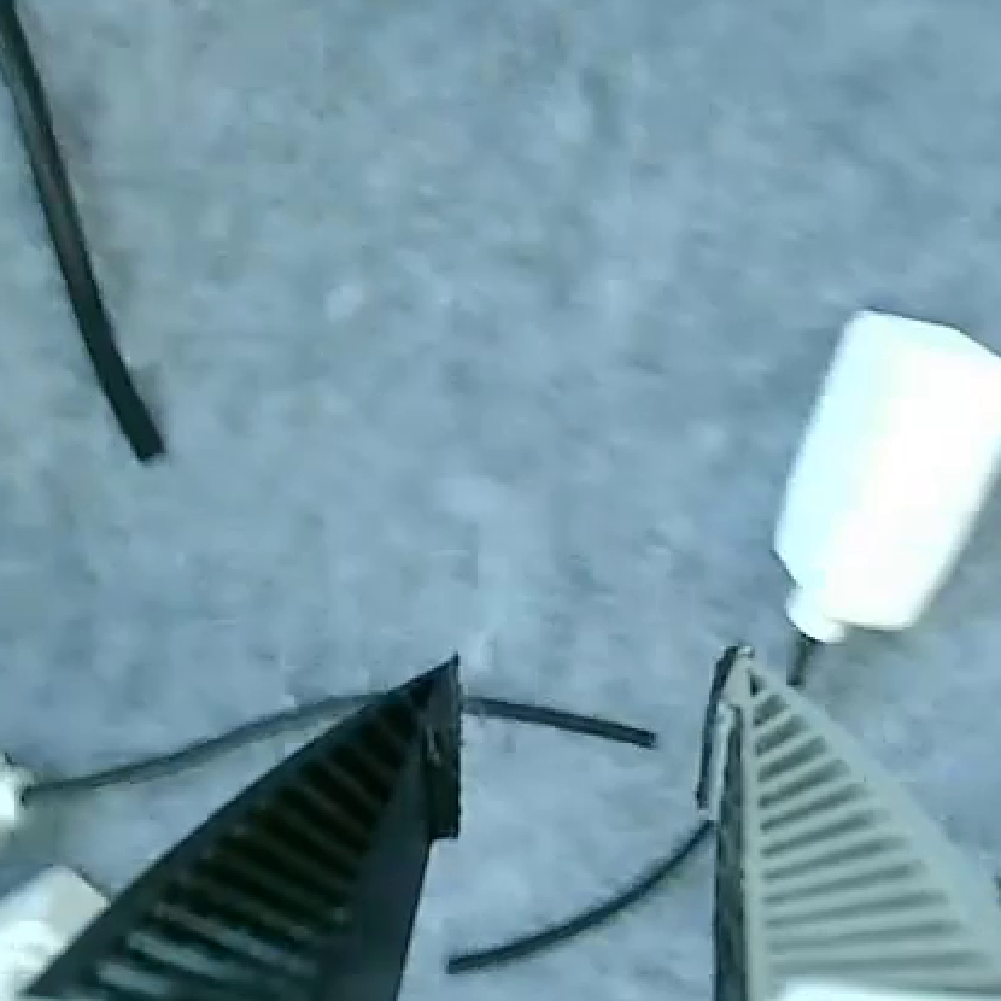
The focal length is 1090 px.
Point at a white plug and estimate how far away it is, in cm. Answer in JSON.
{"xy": [898, 490], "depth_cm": 17.6}
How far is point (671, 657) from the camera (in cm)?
21.8
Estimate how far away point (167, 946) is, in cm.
8.6
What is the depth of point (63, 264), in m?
0.180
